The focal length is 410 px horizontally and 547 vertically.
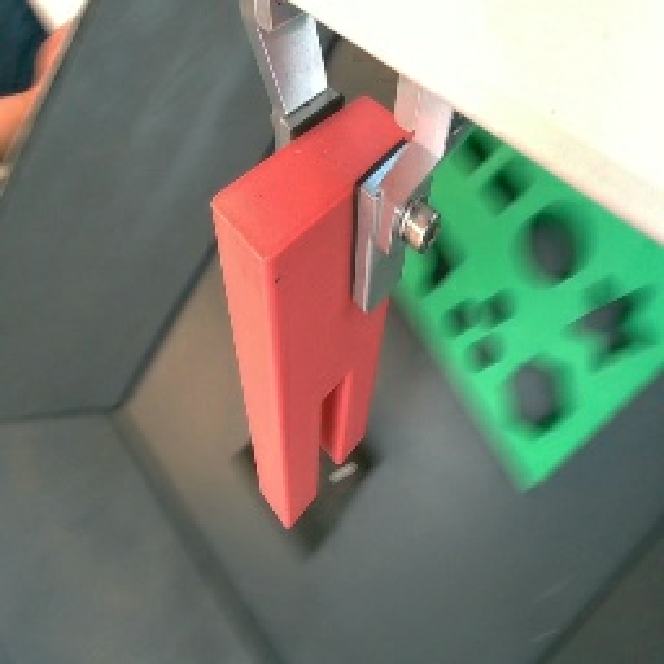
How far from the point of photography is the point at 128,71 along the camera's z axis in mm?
432

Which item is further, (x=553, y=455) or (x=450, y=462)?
(x=450, y=462)

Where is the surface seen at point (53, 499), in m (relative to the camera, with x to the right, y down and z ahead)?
(-0.335, 0.155, 0.494)

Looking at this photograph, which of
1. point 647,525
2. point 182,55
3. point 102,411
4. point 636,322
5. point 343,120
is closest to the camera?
point 343,120

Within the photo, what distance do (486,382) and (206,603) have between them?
37.5cm

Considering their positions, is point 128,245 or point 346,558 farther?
point 128,245

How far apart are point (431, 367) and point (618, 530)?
20.2 cm

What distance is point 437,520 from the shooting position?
424 mm

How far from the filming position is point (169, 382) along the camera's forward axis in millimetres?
536

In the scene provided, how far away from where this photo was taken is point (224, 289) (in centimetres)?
51.4

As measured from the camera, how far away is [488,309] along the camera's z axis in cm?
38.1

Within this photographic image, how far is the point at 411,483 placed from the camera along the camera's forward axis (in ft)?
1.423

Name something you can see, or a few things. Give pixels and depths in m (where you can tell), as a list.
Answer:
- fixture [307,499]
- green board [533,299]: 0.358 m

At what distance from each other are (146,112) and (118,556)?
0.391 meters

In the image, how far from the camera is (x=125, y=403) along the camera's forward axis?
1.829 ft

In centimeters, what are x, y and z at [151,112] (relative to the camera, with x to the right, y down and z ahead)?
(-19.4, -18.4, 45.0)

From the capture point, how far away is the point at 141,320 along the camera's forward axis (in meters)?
0.522

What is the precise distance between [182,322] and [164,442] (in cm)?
12.2
